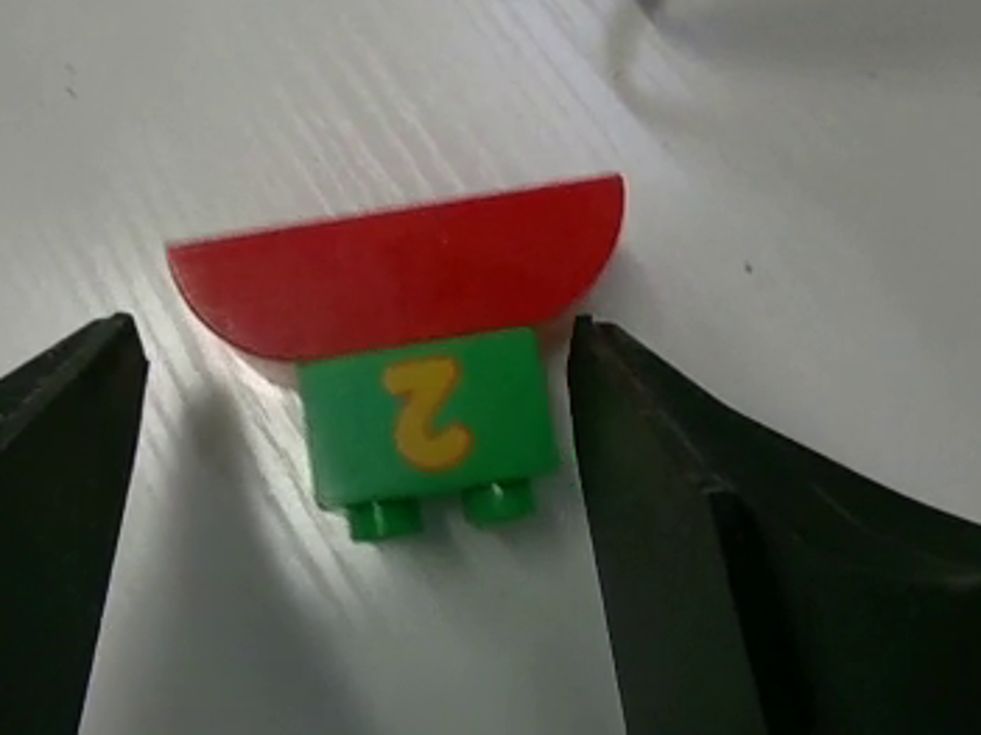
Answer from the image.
The red half-round lego at pixel 482,264 sits on which side of the fingers, left or right?
right

Must the jaws be moved left so they line up with the green lego at pixel 437,417?
no

